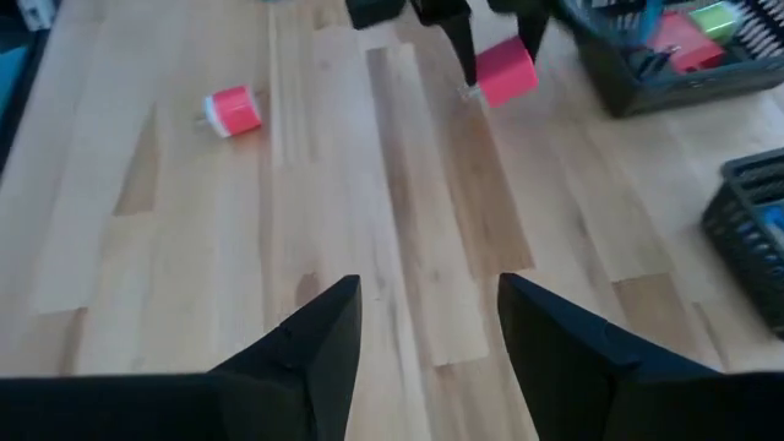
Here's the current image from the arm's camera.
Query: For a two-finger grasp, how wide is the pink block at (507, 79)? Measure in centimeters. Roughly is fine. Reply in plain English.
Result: For the pink block at (507, 79), the width is 4 cm.
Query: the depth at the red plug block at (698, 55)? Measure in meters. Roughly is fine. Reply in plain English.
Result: The estimated depth of the red plug block at (698, 55) from the camera is 0.30 m.
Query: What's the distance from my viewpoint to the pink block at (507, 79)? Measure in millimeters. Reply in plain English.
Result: In this image, the depth of the pink block at (507, 79) is roughly 280 mm.
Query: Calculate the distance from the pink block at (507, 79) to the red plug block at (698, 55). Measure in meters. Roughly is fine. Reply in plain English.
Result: distance from the pink block at (507, 79) to the red plug block at (698, 55) is roughly 0.15 m
